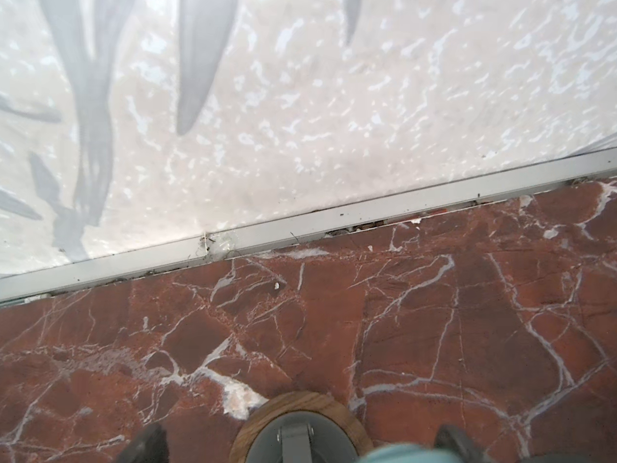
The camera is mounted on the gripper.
- Give the depth of pixel (522,254) relative to the camera.
A. 26.3 cm
B. 13.7 cm
- A
- Give the depth of pixel (154,237) relative to the camera.
A. 46.0 cm
B. 29.2 cm
- B
- Give the depth of pixel (502,162) relative to the camera.
A. 32.0 cm
B. 5.2 cm
C. 9.5 cm
D. 17.5 cm
- A
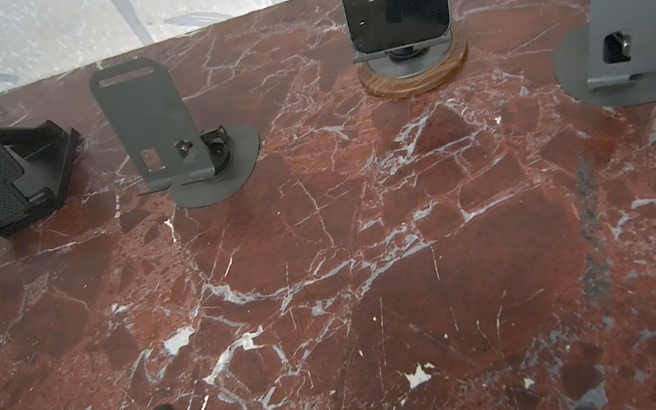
- Give the depth of pixel (375,110) relative to the camera.
A. 30.7 cm
B. 64.1 cm
- A
- Give the depth of pixel (278,292) relative to the camera.
A. 12.3 cm
B. 51.7 cm
C. 25.3 cm
D. 6.0 cm
- C
- Give the depth of pixel (56,47) relative to the camera.
A. 20.2 cm
B. 35.0 cm
C. 60.8 cm
- C
